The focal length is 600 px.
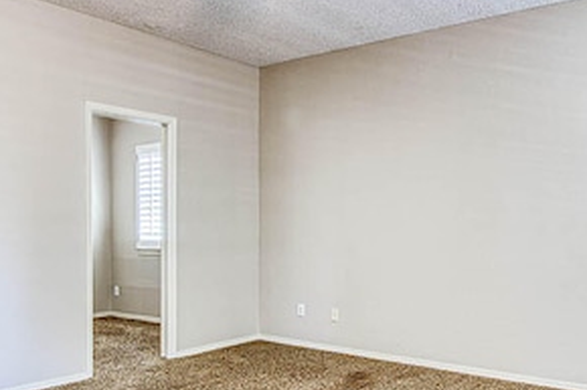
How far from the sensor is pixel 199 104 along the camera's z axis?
541cm

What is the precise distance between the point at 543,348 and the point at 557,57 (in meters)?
2.07

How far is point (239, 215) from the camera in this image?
5773 millimetres

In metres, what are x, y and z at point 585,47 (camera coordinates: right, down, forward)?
(2.01, -1.00, 4.20)

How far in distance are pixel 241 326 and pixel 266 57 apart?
254 cm

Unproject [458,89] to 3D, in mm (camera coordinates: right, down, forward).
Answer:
(1289, -811, 4766)

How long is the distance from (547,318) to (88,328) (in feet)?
11.0

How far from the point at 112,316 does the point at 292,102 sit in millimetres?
3478

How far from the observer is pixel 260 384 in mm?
4246

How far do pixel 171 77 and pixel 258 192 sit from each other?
56.4 inches

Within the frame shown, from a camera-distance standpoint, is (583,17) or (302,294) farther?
(302,294)

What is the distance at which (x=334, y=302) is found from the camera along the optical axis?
5392 millimetres

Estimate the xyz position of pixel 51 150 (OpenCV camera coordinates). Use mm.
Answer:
(-1691, -302, 4271)

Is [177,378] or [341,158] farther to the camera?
[341,158]

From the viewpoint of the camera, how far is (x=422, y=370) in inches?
182

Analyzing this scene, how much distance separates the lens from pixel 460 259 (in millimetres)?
4679

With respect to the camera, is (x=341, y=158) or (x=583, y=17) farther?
(x=341, y=158)

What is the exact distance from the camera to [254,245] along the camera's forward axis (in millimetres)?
5898

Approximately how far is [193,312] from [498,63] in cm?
322

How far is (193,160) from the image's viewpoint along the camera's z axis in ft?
17.5

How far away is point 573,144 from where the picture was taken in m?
4.23
